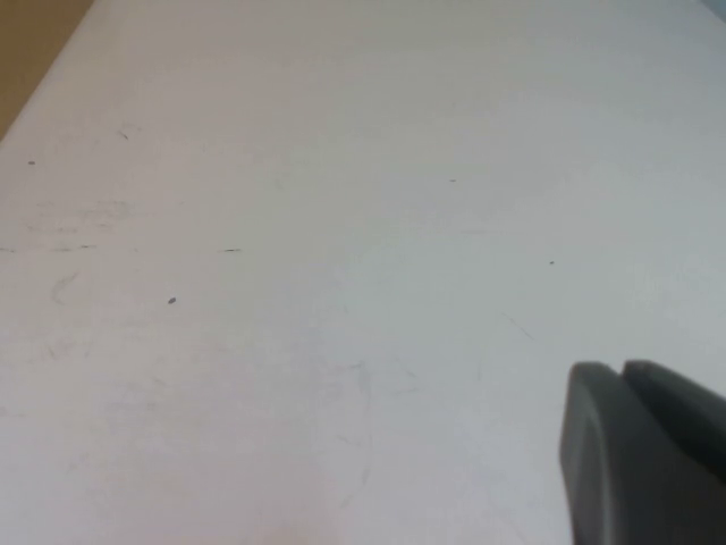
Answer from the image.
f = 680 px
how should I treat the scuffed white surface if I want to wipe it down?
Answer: Use a soft damp cloth and wipe gently so you don't add more scratches.
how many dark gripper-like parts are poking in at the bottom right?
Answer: There are two, side by side.
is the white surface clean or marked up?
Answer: It's marked up, with scuffs, scratches and small dark specks.
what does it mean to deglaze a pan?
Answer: Loosening browned bits with liquid
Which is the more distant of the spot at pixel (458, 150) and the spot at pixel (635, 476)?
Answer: The spot at pixel (458, 150).
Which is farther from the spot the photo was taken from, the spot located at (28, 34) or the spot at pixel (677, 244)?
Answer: The spot located at (28, 34).
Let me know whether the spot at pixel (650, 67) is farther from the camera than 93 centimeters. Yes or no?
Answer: No.
